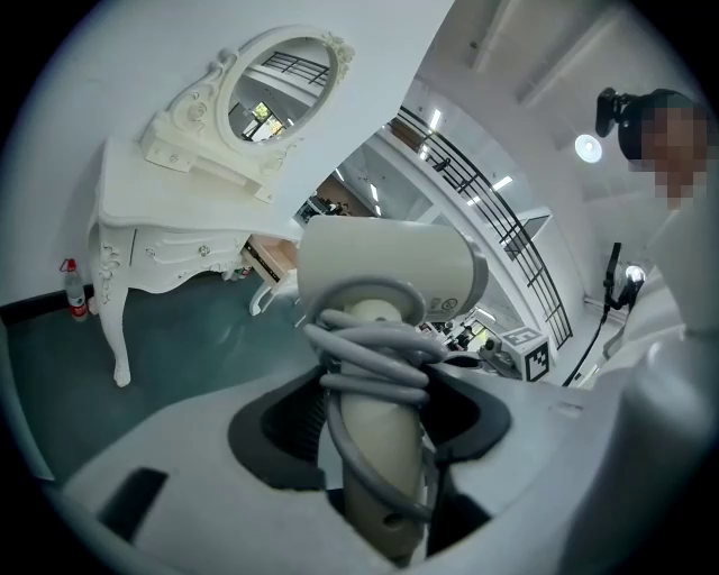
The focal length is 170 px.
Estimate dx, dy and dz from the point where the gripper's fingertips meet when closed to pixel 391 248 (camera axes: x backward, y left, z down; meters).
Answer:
(-0.002, -0.011, -0.079)

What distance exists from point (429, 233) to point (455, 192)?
3549mm

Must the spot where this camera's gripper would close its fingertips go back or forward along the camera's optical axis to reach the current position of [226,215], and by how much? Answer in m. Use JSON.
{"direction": "forward", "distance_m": 0.341}

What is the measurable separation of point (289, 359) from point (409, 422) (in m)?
1.37

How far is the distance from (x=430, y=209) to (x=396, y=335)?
134.46 inches

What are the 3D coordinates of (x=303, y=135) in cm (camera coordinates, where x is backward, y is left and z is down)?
(-76.1, 34.2, -88.0)

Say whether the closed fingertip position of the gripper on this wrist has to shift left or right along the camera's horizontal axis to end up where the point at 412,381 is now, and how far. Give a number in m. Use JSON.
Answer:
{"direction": "right", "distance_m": 0.019}

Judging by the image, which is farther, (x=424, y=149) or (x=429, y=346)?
(x=424, y=149)

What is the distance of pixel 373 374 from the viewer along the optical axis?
8.8 centimetres

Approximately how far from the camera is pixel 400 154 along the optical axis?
9.180ft

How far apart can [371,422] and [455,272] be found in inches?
4.32

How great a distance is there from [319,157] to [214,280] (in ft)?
4.06

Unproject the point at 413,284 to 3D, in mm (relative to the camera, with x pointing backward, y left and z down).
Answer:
(-111, -34, -2)

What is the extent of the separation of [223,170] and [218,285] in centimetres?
92.4

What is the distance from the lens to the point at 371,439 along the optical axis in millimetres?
74

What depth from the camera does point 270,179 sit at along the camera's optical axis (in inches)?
33.96

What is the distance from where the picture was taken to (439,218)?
3050 millimetres

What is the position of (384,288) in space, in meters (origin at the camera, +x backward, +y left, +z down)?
(-0.108, -0.014, 0.001)

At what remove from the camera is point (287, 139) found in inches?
27.76

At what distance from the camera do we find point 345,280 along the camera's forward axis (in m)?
0.11

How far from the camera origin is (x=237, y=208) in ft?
1.77

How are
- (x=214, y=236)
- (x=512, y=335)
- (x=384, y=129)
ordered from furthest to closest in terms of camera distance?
1. (x=384, y=129)
2. (x=214, y=236)
3. (x=512, y=335)

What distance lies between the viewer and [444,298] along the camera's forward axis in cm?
11.5

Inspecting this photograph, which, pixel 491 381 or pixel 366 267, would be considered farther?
pixel 366 267

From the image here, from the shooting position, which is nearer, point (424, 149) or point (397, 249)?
point (397, 249)

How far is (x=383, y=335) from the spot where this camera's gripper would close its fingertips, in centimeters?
3.6

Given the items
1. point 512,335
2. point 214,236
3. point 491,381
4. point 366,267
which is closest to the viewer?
point 491,381
